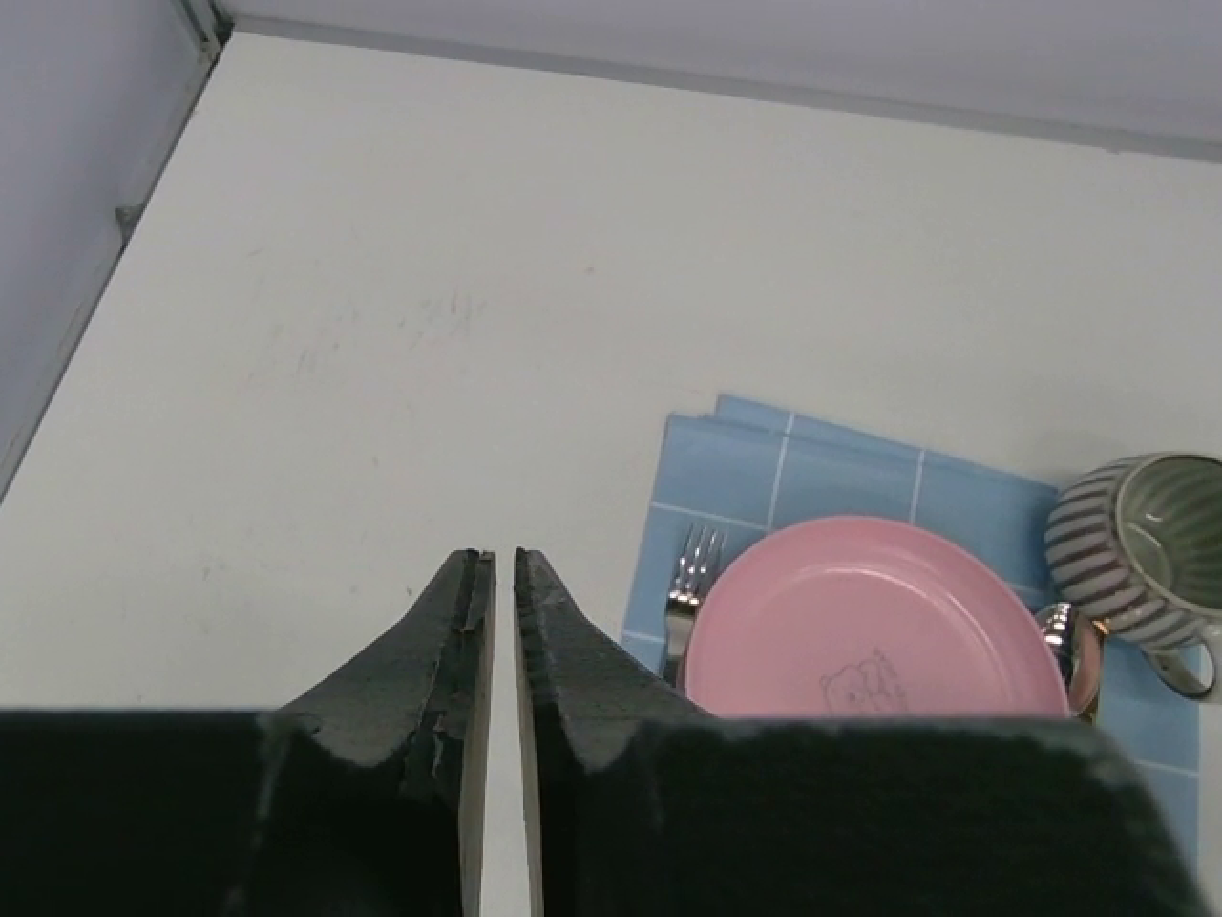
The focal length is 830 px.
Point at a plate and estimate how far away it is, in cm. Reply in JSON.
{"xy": [865, 612], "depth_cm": 47.8}
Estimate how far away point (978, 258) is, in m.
0.567
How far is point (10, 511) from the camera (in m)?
0.559
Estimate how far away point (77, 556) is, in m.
0.541
